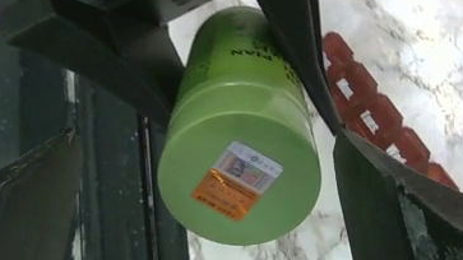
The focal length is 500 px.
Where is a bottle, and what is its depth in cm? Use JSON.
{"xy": [239, 168], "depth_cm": 15.1}
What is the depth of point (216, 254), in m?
0.383
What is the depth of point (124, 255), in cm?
41.0
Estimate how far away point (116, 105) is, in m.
0.443
